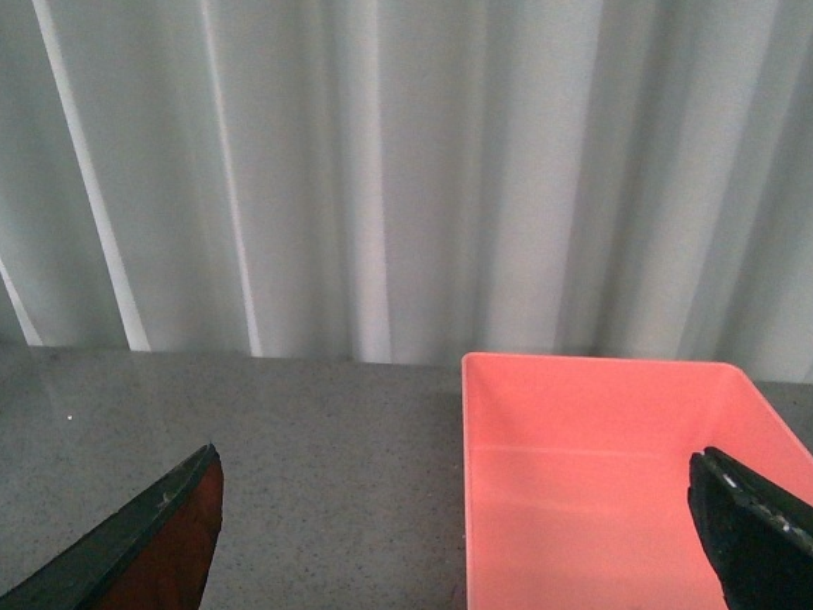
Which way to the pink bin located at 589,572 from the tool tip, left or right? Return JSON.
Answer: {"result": "right"}
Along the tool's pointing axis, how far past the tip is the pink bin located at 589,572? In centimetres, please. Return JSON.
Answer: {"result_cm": 20.0}
